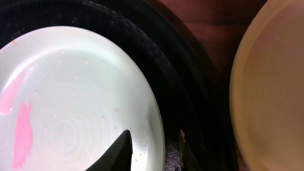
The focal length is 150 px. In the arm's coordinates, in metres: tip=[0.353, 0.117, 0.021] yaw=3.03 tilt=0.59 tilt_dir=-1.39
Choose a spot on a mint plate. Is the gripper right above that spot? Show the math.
Mint plate: at (71, 94)
Spot straight below the gripper: (155, 134)
Gap right in the picture: about -0.077 m
Gap up in the picture: about 0.031 m
Picture right, in the arm's axes = (cos(yaw), sin(yaw)) = (cos(3.03), sin(3.03)) = (-0.994, 0.111)
Picture up, in the arm's axes = (-sin(yaw), cos(yaw)) = (-0.111, -0.994)
Move = gap right * picture right + gap up * picture up = -0.077 * (-0.994, 0.111) + 0.031 * (-0.111, -0.994) = (0.073, -0.039) m
New position = tip + move = (0.353, 0.117) + (0.073, -0.039) = (0.426, 0.078) m
Distance to move = sqrt(0.073^2 + (-0.039)^2) = 0.083 m
Lined up (within 0.02 m)? 0.083 >= 0.02, so no
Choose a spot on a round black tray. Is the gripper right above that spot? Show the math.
Round black tray: at (185, 85)
Spot straight below the gripper: (155, 134)
Gap right in the picture: about 0.022 m
Gap up in the picture: about 0.037 m
Picture right, in the arm's axes = (cos(yaw), sin(yaw)) = (cos(3.03), sin(3.03)) = (-0.994, 0.111)
Picture up, in the arm's axes = (-sin(yaw), cos(yaw)) = (-0.111, -0.994)
Move = gap right * picture right + gap up * picture up = 0.022 * (-0.994, 0.111) + 0.037 * (-0.111, -0.994) = (-0.026, -0.034) m
New position = tip + move = (0.353, 0.117) + (-0.026, -0.034) = (0.327, 0.083) m
Distance to move = sqrt((-0.026)^2 + (-0.034)^2) = 0.043 m
Lined up (within 0.02 m)? 0.043 >= 0.02, so no
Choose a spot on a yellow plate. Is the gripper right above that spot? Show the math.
Yellow plate: at (270, 94)
Spot straight below the gripper: (155, 134)
Gap right in the picture: about 0.081 m
Gap up in the picture: about 0.030 m
Picture right, in the arm's axes = (cos(yaw), sin(yaw)) = (cos(3.03), sin(3.03)) = (-0.994, 0.111)
Picture up, in the arm's axes = (-sin(yaw), cos(yaw)) = (-0.111, -0.994)
Move = gap right * picture right + gap up * picture up = 0.081 * (-0.994, 0.111) + 0.030 * (-0.111, -0.994) = (-0.084, -0.021) m
New position = tip + move = (0.353, 0.117) + (-0.084, -0.021) = (0.269, 0.096) m
Distance to move = sqrt((-0.084)^2 + (-0.021)^2) = 0.087 m
Lined up (within 0.02 m)? 0.087 >= 0.02, so no
